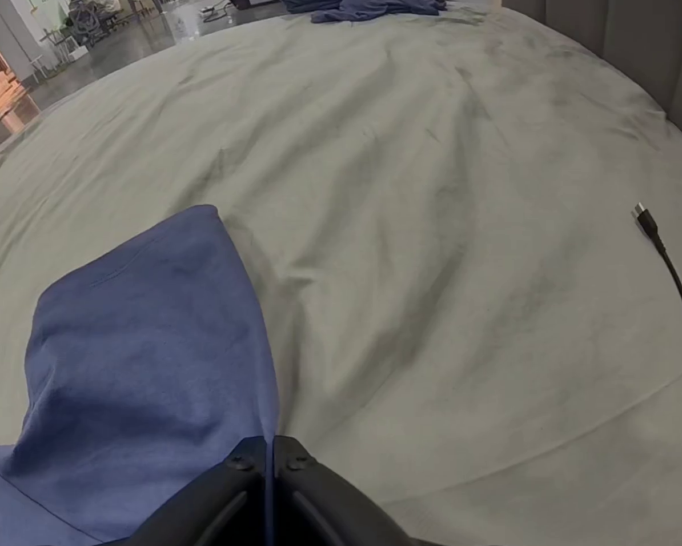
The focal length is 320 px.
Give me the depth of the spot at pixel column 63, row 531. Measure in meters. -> Approximately 0.079 m.
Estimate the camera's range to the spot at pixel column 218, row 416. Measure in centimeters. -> Approximately 11.8 cm.
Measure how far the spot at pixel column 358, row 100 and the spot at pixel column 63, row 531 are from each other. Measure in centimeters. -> Approximately 36.3 cm.
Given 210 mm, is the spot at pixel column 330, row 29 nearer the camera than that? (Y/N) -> N.
